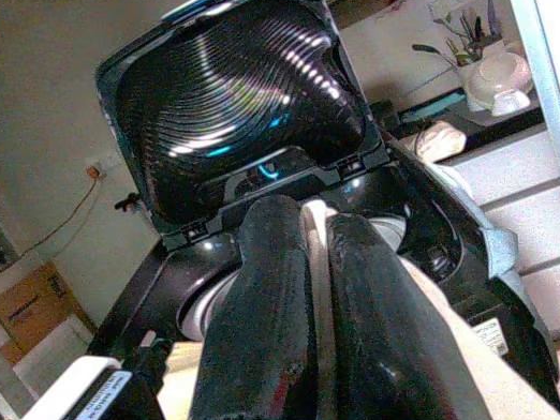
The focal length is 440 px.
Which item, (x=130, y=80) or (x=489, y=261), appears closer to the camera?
(x=489, y=261)

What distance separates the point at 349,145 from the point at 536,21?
0.49 meters

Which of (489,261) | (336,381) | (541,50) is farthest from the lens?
(489,261)

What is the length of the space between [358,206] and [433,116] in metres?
0.66

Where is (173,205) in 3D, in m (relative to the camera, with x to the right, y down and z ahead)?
(-0.209, -0.010, 0.839)

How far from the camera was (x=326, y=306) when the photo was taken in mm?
80

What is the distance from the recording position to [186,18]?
0.70m

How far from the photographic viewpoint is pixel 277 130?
29.44 inches

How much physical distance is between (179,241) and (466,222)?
0.57 metres

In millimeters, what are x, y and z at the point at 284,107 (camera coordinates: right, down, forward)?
(7, -175, 730)

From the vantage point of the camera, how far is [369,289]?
0.220 feet

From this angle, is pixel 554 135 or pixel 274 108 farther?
pixel 274 108

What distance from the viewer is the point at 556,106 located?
32.4 cm

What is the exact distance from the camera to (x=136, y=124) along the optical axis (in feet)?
2.57

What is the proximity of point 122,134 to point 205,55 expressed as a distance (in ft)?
0.72

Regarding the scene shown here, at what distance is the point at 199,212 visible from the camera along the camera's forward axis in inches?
34.01

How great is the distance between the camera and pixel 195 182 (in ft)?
2.65

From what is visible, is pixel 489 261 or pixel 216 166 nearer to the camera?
pixel 489 261

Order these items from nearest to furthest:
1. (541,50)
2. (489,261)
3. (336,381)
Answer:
(336,381)
(541,50)
(489,261)

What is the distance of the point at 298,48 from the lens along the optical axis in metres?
0.70

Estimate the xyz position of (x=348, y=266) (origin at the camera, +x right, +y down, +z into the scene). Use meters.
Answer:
(0.011, 0.009, 0.074)

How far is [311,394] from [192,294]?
31.17 inches

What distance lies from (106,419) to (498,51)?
1352mm
